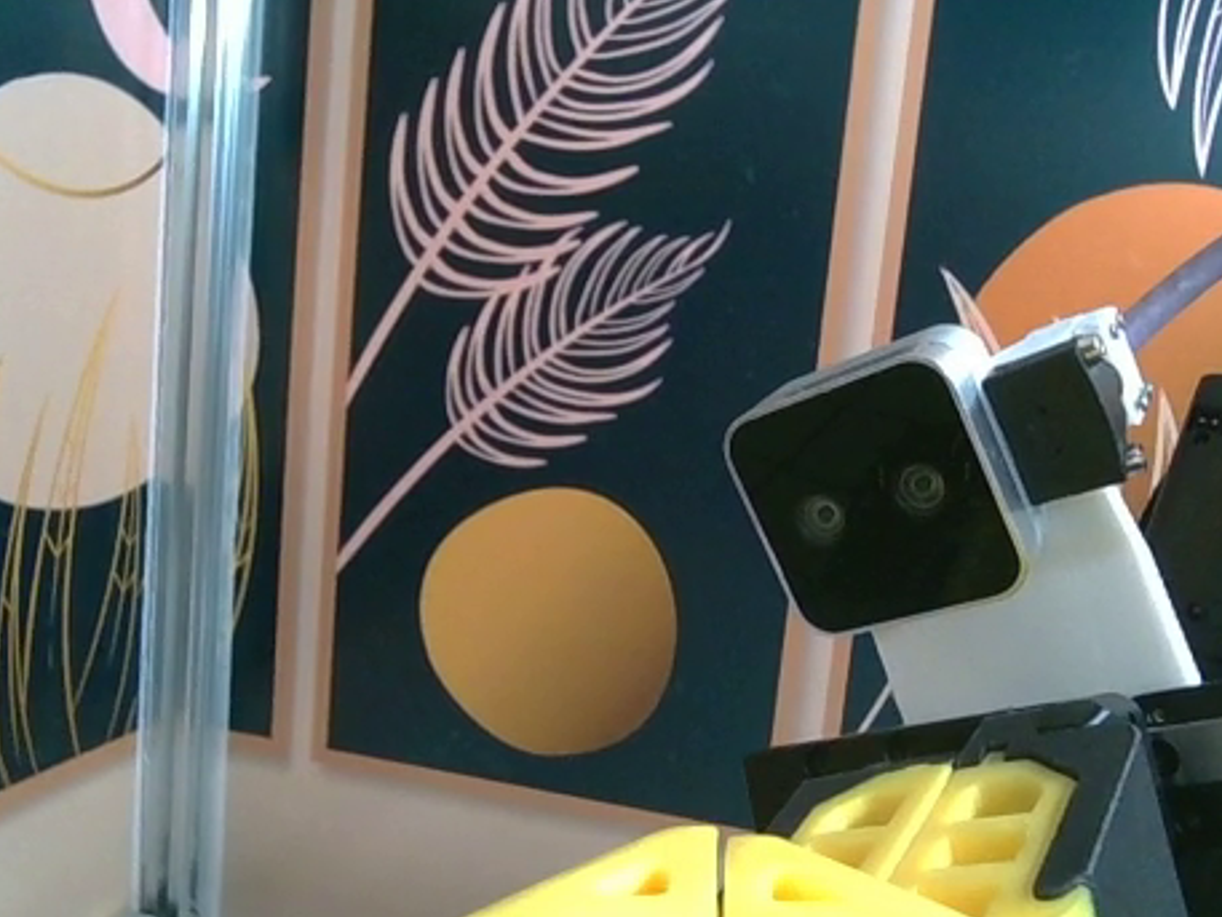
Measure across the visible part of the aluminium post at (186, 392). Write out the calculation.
True span ~ 5.3 cm
Endpoints: (156, 391), (241, 394)
Span in the image = sqrt((241 - 156)**2 + (394 - 391)**2) = 85 px
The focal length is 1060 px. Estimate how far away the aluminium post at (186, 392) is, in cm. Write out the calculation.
Distance = focal length * true span / span in the image = 1060 * 5.3 / 85 = 66.1 cm
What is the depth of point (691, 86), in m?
0.636
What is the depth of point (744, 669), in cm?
67.5
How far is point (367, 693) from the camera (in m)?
0.730
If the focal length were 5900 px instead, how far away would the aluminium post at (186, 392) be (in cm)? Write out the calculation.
Distance = focal length * true span / span in the image = 5900 * 5.3 / 85 = 367.9 cm
